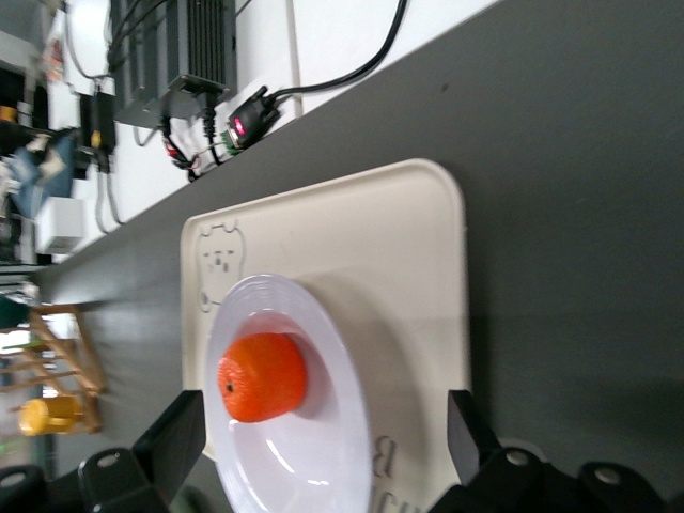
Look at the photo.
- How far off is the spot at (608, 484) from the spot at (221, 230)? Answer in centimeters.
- 41.3cm
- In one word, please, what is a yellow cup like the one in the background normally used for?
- Drinking
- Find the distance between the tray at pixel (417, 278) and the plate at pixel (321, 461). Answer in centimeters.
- 17.6cm
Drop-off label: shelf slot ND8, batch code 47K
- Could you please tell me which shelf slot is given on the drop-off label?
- Shelf slot ND8
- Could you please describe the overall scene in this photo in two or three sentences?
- An orange citrus fruit sits in a white dish on a cream tray with a cartoon animal drawn on it, all resting on a dark grey surface. Black gripper fingers reach in from the bottom edge. Cables, electronic devices and a wooden rack holding a yellow cup can be seen toward the left and top.
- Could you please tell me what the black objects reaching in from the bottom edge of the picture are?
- They are the fingers of a gripper.
